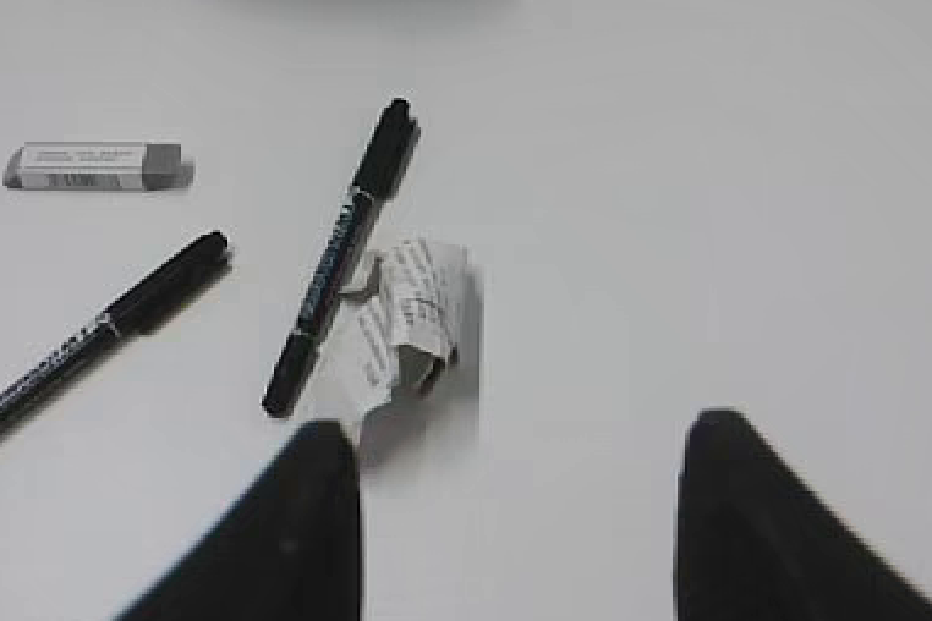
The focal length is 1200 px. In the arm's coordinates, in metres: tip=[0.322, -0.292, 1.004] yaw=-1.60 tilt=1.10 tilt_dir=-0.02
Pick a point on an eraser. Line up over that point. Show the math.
Eraser: pixel (40, 167)
Going straight down, the gripper lands: below the picture
Offset right in the picture: about -0.172 m
Offset up in the picture: about 0.245 m
Picture right, in the arm's axes = (cos(yaw), sin(yaw)) = (cos(-1.60), sin(-1.60)) = (-0.029, -1.000)
Picture up, in the arm's axes = (-sin(yaw), cos(yaw)) = (1.000, -0.029)
Move = offset right * picture right + offset up * picture up = -0.172 * (-0.029, -1.000) + 0.245 * (1.000, -0.029) = (0.250, 0.165) m
Target = tip + move = (0.322, -0.292) + (0.250, 0.165) = (0.572, -0.127) m
Length of the move = sqrt(0.250^2 + 0.165^2) = 0.300 m
Lined up before moving (within 0.02 m)? 0.300 >= 0.02, so no
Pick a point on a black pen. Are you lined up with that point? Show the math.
Black pen: pixel (167, 289)
Going straight down, the gripper lands: below the picture
Offset right in the picture: about -0.118 m
Offset up in the picture: about 0.191 m
Picture right, in the arm's axes = (cos(yaw), sin(yaw)) = (cos(-1.60), sin(-1.60)) = (-0.029, -1.000)
Picture up, in the arm's axes = (-sin(yaw), cos(yaw)) = (1.000, -0.029)
Move = offset right * picture right + offset up * picture up = -0.118 * (-0.029, -1.000) + 0.191 * (1.000, -0.029) = (0.194, 0.112) m
Target = tip + move = (0.322, -0.292) + (0.194, 0.112) = (0.516, -0.180) m
Length of the move = sqrt(0.194^2 + 0.112^2) = 0.224 m
Lined up (within 0.02 m)? 0.224 >= 0.02, so no
